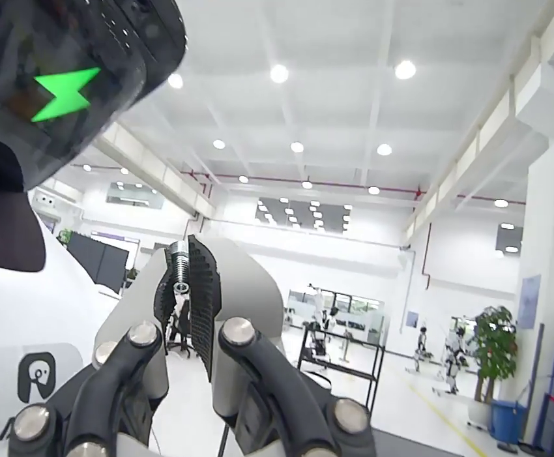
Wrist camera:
Input: More than 20 m between the camera and the surface at [79, 175]?
[A] Yes [B] No
Output: [B] No
Input: Distance between the surface at [214, 223] and the surface at [212, 27] please
[A] 4.00 m [B] 1.73 m [C] 2.63 m
Output: [A] 4.00 m
Input: Please tell me the depth of the surface at [212, 27] as seen from the camera.
[A] 2.17 m [B] 4.83 m [C] 3.24 m [D] 7.20 m
Output: [B] 4.83 m
Input: Distance of the surface at [214, 223] from the lens?
[A] 7.50 m [B] 12.07 m
Output: [A] 7.50 m
Input: Find the depth of the surface at [519, 115].
[A] 4.27 m [B] 8.88 m [C] 2.06 m [D] 0.99 m
Output: [A] 4.27 m
Input: What's the distance to the surface at [395, 415] from the camera position?
[A] 7.36 m [B] 3.98 m
Output: [B] 3.98 m
Input: Identify whichever of the surface at [464, 301] and the surface at [548, 224] lies farther from the camera.
[A] the surface at [548, 224] [B] the surface at [464, 301]
Output: [B] the surface at [464, 301]
